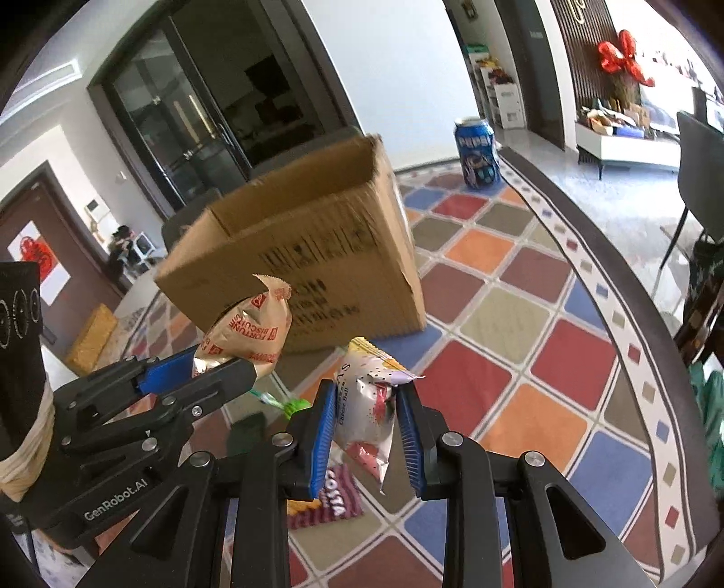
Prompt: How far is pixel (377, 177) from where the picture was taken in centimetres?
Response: ~15.7 cm

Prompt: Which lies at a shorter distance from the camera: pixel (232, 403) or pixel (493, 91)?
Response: pixel (232, 403)

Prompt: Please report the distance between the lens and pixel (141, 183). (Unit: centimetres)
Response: ~134.2 cm

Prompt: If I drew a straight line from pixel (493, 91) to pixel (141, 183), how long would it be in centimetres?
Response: ~364.2 cm

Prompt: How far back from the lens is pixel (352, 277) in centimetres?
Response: ~20.0 cm

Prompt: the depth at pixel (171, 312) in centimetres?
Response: ~50.5 cm

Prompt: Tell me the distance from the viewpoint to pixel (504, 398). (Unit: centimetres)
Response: ~18.6 cm

